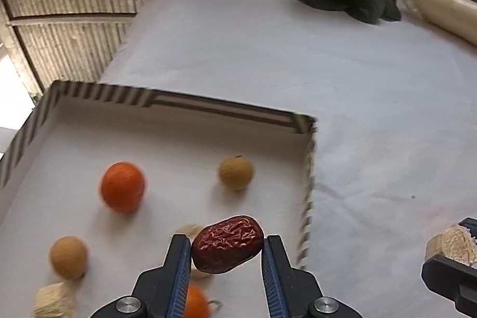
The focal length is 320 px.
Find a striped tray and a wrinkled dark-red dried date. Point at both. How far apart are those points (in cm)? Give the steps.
Striped tray: pixel (177, 103), depth ≈ 24.4 cm
Wrinkled dark-red dried date: pixel (227, 244), depth ≈ 11.5 cm
Difference in the image plane ≈ 8.7 cm
Depth difference = 24.4 - 11.5 = 12.9 cm
Distance = √(difference in the image plane² + depth difference²) = √(8.7² + 12.9²) = 15.6 cm
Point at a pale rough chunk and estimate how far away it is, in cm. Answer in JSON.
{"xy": [54, 304], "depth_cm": 15.5}
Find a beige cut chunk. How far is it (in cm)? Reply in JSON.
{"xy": [454, 245], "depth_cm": 12.0}
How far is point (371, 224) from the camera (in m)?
0.218
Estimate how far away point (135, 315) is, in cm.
7.5
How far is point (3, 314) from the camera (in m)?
0.169
